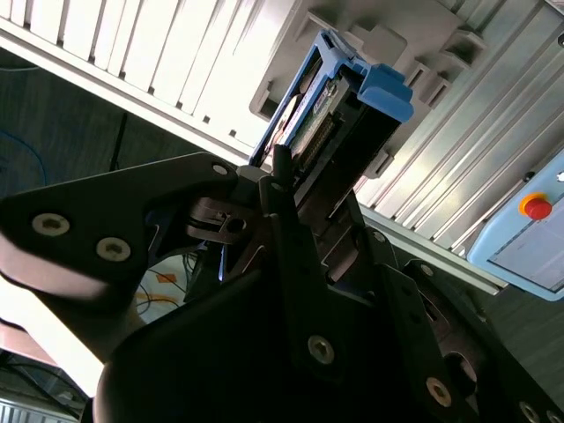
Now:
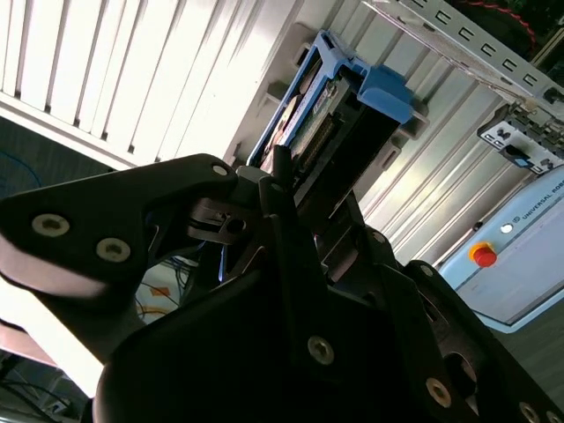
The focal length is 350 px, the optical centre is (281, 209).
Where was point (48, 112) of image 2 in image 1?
[60, 46]
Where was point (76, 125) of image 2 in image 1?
[91, 62]
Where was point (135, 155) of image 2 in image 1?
[155, 97]
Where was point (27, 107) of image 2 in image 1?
[37, 39]
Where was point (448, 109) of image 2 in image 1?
[504, 39]
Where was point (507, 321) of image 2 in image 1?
[551, 287]
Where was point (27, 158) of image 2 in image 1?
[30, 138]
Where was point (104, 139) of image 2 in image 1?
[122, 78]
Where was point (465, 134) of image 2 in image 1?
[521, 69]
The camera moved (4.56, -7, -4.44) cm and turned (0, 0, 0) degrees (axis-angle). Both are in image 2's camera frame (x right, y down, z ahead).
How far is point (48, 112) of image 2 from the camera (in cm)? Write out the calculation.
Match in image 1: (60, 46)
Lens distortion: small
With the camera's turn undone = (60, 46) rotated by (0, 0, 0) degrees = (60, 46)
Shift in y = 46 - 112 = -66 px
Pixels from centre = 46 - 209 = -163 px
Depth = (focal length * move down - pixels from centre * move ahead) / shift = (350 * (-7) - (-163) * (-4.44)) / (-66) = (-2450 - 723.72) / (-66) = -3173.72 / (-66) = 48.1 cm
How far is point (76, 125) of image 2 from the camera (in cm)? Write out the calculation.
Match in image 1: (91, 62)
Lens distortion: small
With the camera's turn undone = (91, 62) rotated by (0, 0, 0) degrees = (91, 62)
Shift in y = 62 - 125 = -63 px
Pixels from centre = 62 - 209 = -147 px
Depth = (focal length * move down - pixels from centre * move ahead) / shift = (350 * (-7) - (-147) * (-4.44)) / (-63) = (-2450 - 652.68) / (-63) = -3102.68 / (-63) = 49.2 cm
